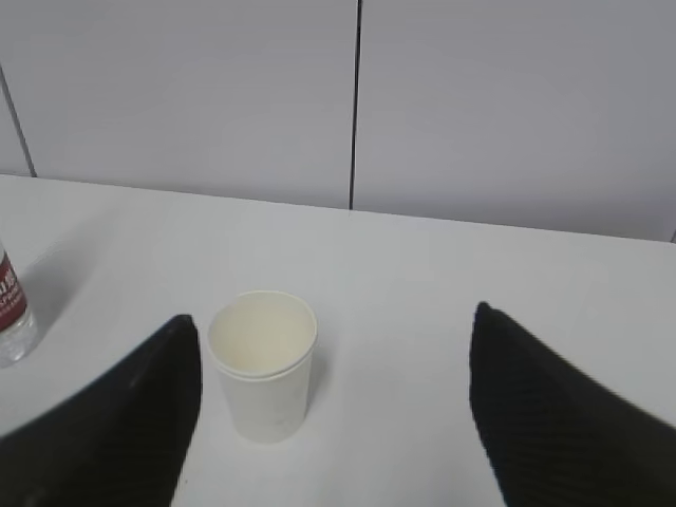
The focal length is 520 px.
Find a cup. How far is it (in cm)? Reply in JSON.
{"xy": [264, 335], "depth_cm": 37.8}
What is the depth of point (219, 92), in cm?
56.9
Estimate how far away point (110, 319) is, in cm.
46.3
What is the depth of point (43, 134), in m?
0.63
